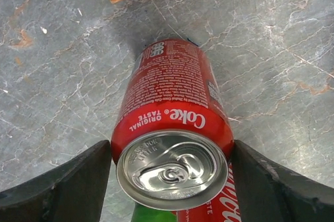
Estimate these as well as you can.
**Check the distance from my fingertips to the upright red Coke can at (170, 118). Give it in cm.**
About 4.0 centimeters.

